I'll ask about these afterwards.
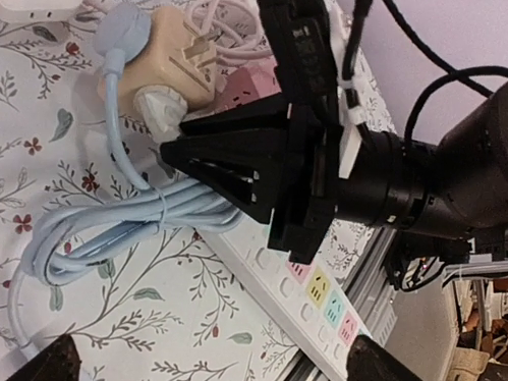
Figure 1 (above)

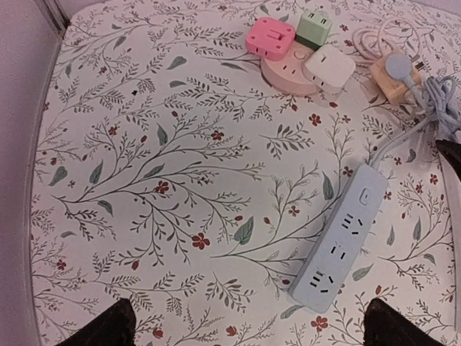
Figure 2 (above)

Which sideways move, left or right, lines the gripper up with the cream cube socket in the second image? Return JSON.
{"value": "right"}

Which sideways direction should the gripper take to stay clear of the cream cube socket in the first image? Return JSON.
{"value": "right"}

